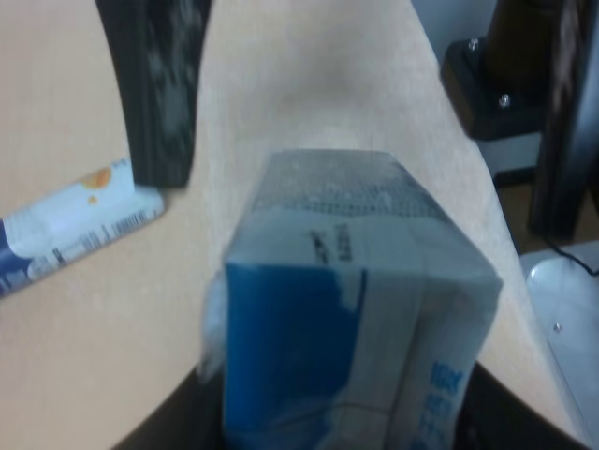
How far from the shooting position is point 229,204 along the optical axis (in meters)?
0.44

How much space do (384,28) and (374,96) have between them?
8.4cm

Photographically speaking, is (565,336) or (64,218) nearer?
(64,218)

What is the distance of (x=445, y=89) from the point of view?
1.636 feet

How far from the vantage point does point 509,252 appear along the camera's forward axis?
43.4cm

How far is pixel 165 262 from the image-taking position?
419mm

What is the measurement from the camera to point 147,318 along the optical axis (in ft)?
1.31

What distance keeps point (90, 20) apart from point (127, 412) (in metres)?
0.37

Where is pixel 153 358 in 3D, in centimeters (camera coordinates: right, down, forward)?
(-9.8, 9.2, 38.6)

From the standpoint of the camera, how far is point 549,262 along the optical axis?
0.64 metres

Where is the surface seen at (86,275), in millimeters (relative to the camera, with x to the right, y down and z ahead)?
(-153, 38, 413)

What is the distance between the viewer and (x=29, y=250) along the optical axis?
1.238 feet

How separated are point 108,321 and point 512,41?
348 millimetres

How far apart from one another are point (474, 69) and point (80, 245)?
13.02 inches

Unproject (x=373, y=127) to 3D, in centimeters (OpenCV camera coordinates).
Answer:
(6.4, -8.0, 48.4)

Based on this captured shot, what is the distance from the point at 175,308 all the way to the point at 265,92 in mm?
209

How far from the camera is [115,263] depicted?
418 millimetres

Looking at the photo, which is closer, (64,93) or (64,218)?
(64,218)

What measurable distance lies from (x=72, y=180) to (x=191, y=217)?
10.2 centimetres

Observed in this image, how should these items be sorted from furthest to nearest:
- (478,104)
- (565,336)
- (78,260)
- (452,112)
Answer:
1. (565,336)
2. (452,112)
3. (478,104)
4. (78,260)

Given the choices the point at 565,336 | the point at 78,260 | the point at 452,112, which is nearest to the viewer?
the point at 78,260

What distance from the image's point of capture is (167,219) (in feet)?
1.43
